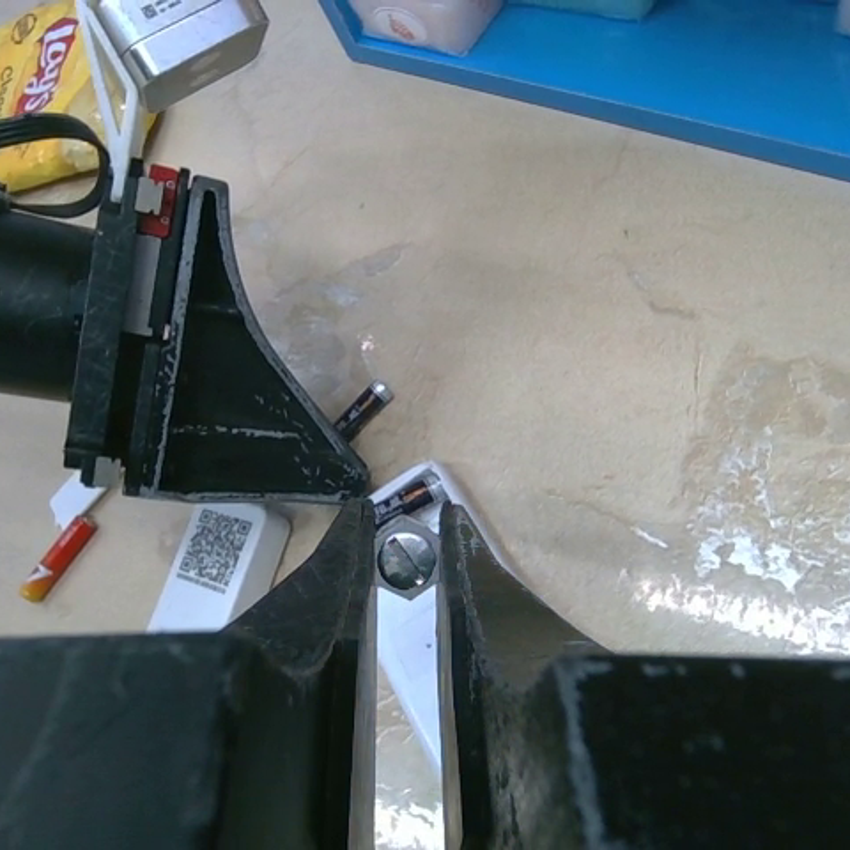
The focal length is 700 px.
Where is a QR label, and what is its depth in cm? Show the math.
Position in the image: (211, 558)
Endpoints: (200, 585), (228, 516)
Apparent size = sqrt((228 - 200)^2 + (585 - 516)^2) = 74 px
Actual size ≈ 2.8 cm
Depth = focal length * actual size / apparent size = 700 * 2.8 / 74 = 26.5 cm
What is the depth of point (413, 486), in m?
0.25
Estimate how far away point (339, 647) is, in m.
0.08
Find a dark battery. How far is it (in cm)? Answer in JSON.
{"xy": [376, 397], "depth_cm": 28.3}
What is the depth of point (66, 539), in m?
0.31
